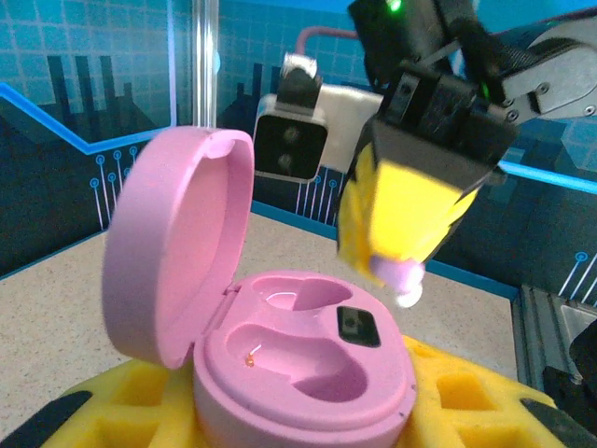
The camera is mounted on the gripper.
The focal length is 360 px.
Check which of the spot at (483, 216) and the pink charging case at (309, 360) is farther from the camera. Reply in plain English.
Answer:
As for the spot at (483, 216) and the pink charging case at (309, 360), the farther away is the spot at (483, 216).
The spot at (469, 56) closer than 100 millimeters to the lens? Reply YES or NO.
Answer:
NO
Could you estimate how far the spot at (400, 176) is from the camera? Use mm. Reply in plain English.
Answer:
The spot at (400, 176) has a depth from the camera of 140 millimeters.
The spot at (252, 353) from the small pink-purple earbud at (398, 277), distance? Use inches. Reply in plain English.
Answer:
As the crow flies, the spot at (252, 353) to the small pink-purple earbud at (398, 277) is 3.4 inches.
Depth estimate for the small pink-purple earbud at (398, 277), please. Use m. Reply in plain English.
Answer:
From the viewpoint of this photo, the small pink-purple earbud at (398, 277) is 0.139 meters away.
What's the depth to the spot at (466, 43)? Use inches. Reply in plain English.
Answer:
The distance from the camera to the spot at (466, 43) is 8.9 inches.
